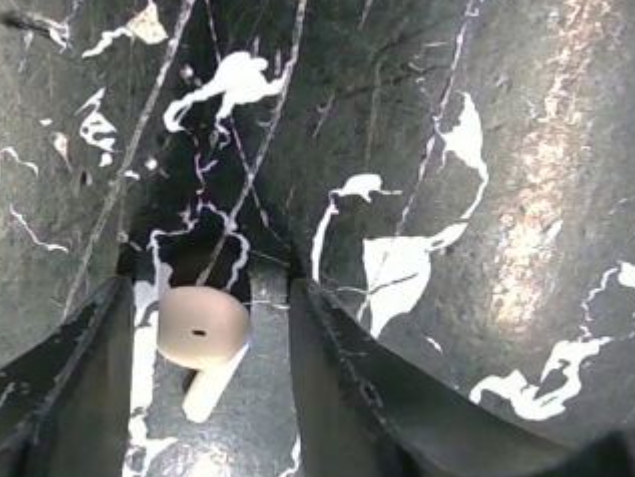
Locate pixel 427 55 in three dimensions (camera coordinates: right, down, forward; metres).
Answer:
(0.018, -0.031, 0.135)

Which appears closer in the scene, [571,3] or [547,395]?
[571,3]

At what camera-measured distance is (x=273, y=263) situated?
15.0 cm

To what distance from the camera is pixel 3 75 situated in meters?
0.13

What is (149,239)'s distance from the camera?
145mm

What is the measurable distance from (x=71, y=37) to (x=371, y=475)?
0.09 meters

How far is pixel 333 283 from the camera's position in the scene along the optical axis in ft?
0.51

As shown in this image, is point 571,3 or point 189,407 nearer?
point 571,3

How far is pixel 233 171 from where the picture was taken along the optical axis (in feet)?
0.46

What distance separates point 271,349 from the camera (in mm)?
159

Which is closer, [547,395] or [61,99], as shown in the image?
[61,99]

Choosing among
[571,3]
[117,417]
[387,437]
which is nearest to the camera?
[387,437]

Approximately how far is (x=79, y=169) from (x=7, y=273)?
27mm

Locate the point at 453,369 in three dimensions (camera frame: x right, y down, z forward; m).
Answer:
(0.027, 0.026, 0.166)

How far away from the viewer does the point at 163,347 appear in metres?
0.15

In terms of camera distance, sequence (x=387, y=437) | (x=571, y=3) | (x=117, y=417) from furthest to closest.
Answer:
(x=571, y=3) > (x=117, y=417) > (x=387, y=437)

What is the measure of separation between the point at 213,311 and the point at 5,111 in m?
0.05

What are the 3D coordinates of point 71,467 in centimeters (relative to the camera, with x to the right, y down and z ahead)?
(-2.6, 2.4, 8.1)

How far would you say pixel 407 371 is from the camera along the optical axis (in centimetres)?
9.9

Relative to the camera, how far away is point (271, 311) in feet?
0.51

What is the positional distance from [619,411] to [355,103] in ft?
0.30

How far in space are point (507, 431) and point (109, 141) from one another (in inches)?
3.37

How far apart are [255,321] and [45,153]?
52 mm
